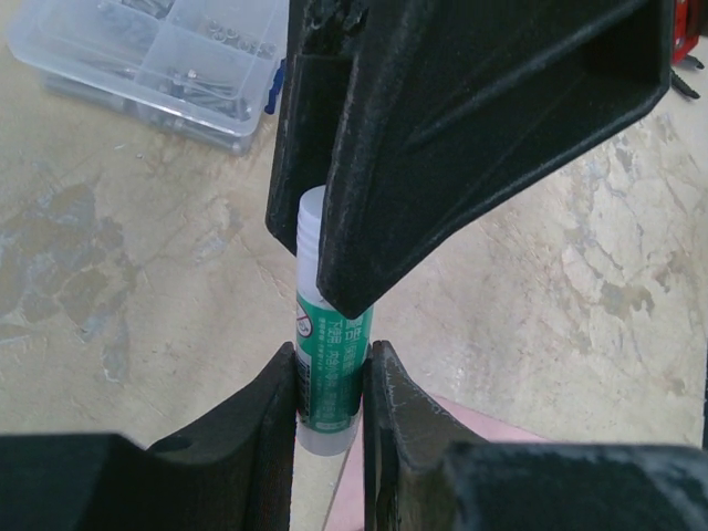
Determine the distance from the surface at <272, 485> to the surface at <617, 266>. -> Somewhere around 34.2cm.
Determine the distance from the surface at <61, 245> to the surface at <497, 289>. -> Somewhere around 26.7cm.
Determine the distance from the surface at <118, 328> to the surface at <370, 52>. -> Somewhere around 23.6cm.
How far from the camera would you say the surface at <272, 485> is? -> Somewhere near 9.0cm.
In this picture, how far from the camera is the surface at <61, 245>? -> Somewhere near 26.5cm.
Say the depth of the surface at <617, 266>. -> Roughly 35.3cm from the viewpoint.
